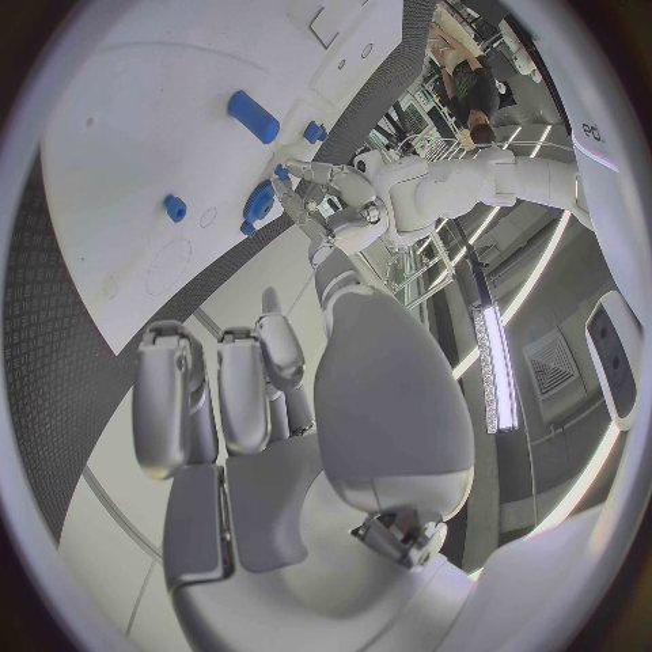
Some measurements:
depth order the surface at (261, 190) vs the surface at (196, 321) - farther	the surface at (196, 321)
camera depth of the surface at (266, 132)	3.6 in
the surface at (311, 155) z-depth	11.5 in
est. distance the surface at (249, 208) to the surface at (266, 132)	6.0 in
